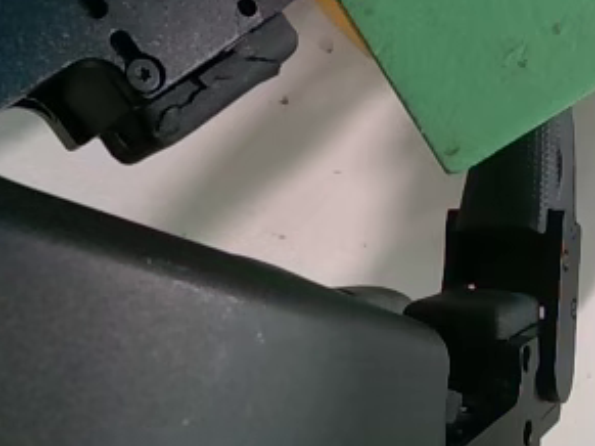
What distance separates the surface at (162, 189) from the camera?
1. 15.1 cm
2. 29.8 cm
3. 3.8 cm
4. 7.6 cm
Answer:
2.
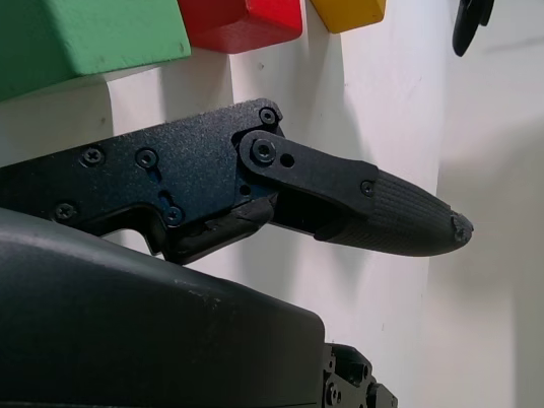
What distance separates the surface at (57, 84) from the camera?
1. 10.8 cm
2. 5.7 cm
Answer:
1.
